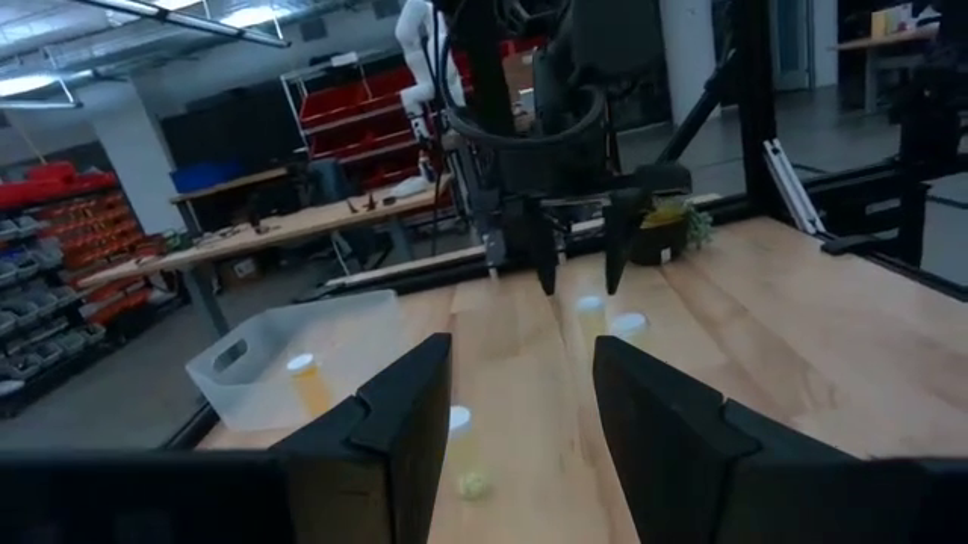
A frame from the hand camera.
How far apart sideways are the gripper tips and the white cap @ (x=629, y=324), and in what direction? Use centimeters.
Right by 10.3cm.

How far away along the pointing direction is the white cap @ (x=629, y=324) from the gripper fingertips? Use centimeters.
26.0cm.

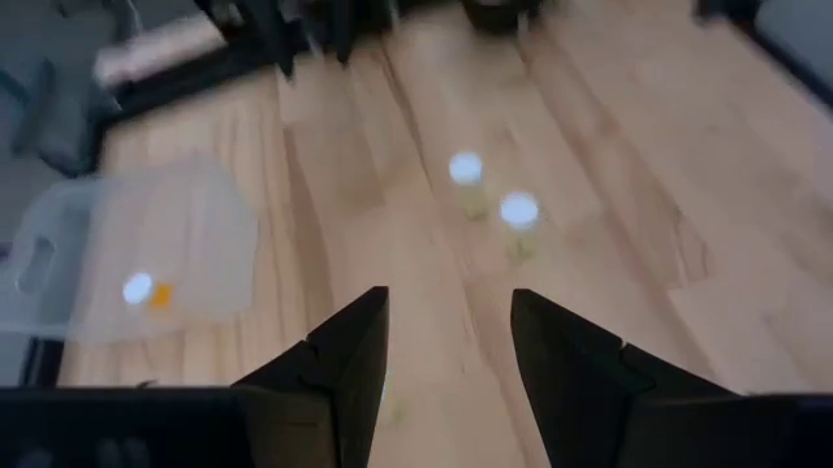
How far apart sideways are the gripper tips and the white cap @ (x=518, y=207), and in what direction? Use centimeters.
Right by 6.1cm.

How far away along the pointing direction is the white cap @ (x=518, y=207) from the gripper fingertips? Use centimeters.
19.9cm.

